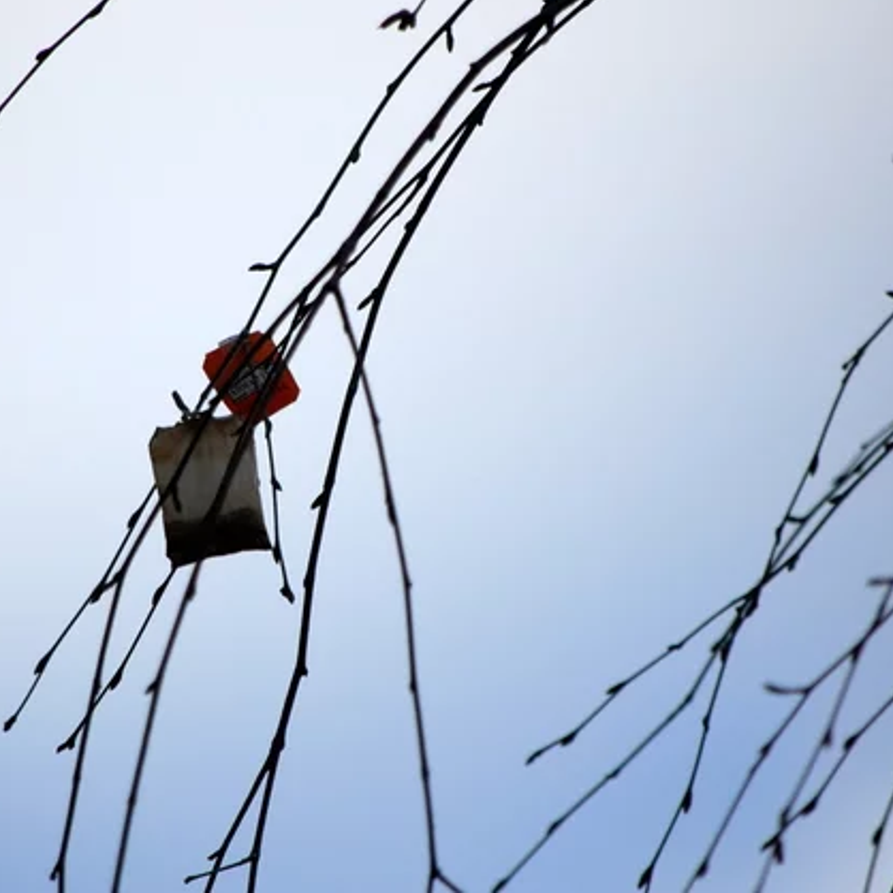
Question: How far back from the lens is the red tag in metres? A rough figure will do. Reply in plain English.
Answer: From the viewpoint of this photo, the red tag is 0.77m away.

Question: Exceeds 0.045m in width: the red tag? True or false?
Answer: False

